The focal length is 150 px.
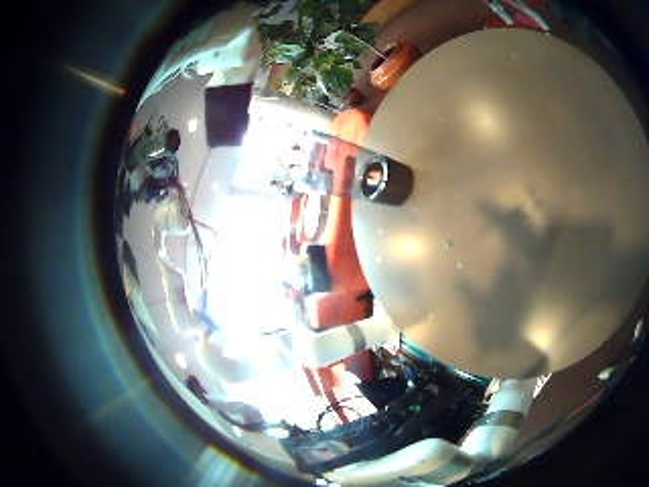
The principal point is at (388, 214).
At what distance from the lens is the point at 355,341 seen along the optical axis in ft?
1.153

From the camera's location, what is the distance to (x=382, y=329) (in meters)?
0.418

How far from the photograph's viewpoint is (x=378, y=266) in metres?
0.436

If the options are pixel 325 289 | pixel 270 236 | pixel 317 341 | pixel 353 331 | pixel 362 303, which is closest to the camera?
pixel 317 341

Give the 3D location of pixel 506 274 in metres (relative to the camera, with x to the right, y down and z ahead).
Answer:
(0.185, 0.096, 0.194)

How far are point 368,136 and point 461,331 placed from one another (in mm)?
670

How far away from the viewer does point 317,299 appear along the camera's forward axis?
119.6 cm

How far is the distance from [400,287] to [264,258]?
4.691 meters

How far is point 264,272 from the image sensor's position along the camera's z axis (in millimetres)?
3139

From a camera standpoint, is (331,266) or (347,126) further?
(347,126)

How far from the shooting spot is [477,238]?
24.0 centimetres

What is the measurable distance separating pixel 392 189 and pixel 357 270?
101.8cm

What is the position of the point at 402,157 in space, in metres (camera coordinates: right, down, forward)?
(0.036, -0.159, 0.406)

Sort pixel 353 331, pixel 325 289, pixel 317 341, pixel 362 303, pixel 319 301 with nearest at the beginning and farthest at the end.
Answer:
pixel 317 341
pixel 353 331
pixel 325 289
pixel 319 301
pixel 362 303

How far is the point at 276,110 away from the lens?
1893 mm

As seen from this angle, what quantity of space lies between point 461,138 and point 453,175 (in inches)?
3.20

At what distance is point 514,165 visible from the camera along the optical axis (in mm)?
200

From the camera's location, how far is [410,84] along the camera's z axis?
411mm

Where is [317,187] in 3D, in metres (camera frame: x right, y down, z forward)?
(-0.131, -0.048, 0.257)

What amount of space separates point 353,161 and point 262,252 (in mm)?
4822

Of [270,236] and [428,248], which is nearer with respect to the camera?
[428,248]

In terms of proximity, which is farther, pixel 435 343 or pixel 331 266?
pixel 331 266

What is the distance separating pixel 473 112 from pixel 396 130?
0.244 metres
